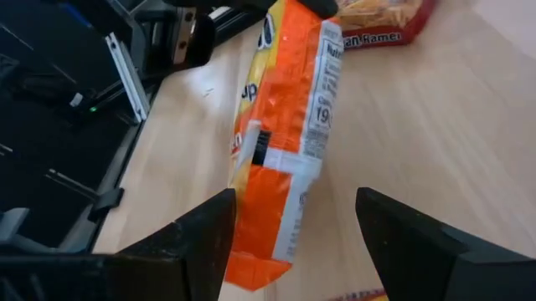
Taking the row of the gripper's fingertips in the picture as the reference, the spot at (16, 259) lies below it.
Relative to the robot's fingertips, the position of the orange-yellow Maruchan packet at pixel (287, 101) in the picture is higher.
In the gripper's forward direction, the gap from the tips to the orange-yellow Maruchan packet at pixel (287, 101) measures 0.009 m.
